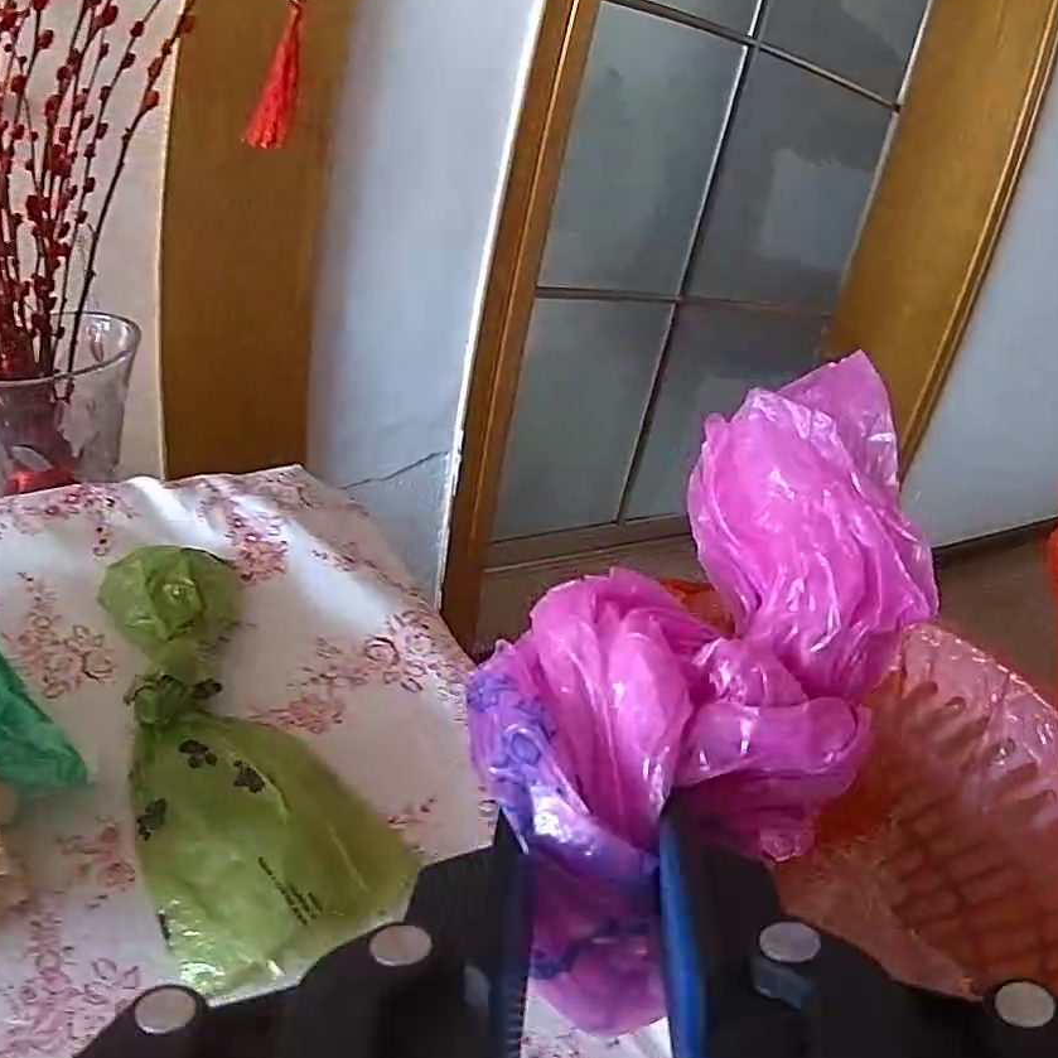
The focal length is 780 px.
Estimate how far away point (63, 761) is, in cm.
21.3
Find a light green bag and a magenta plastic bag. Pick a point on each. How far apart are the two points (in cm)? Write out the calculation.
Light green bag: pixel (266, 858), depth ≈ 20.7 cm
Magenta plastic bag: pixel (623, 704), depth ≈ 11.2 cm
Gap across the image ≈ 11.7 cm
Depth gap = 20.7 - 11.2 = 9.5 cm
Total distance = √(gap across the image² + depth gap²) = √(11.7² + 9.5²) = 15.1 cm
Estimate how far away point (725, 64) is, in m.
1.073
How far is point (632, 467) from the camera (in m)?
1.593
